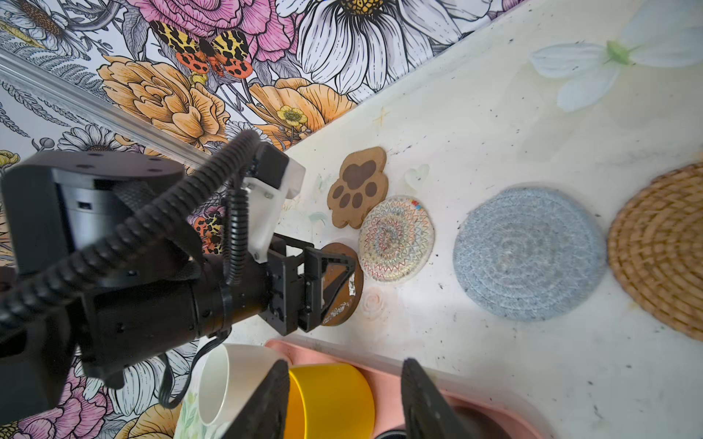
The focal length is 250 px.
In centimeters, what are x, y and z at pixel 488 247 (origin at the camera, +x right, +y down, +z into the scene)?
(13.2, 1.3, 22.5)

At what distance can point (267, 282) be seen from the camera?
0.211m

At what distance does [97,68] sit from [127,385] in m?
0.643

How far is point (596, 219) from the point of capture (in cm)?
18.3

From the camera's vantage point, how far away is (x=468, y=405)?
0.200m

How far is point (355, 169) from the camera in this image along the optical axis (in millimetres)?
391

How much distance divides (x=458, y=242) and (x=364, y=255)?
12.0 centimetres

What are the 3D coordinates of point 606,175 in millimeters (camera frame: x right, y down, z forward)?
(201, -42, 188)

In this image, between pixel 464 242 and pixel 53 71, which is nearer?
pixel 464 242

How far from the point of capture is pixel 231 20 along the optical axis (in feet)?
1.211

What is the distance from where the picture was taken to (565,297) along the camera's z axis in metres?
0.181

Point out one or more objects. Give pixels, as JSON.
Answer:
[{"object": "rattan disc", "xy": [661, 247]}]

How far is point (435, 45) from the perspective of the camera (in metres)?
0.361

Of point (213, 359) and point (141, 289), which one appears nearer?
point (141, 289)

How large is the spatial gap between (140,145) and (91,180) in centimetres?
69.0

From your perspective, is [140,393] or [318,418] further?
[140,393]

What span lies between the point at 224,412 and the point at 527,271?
328mm

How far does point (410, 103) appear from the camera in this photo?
0.357 m
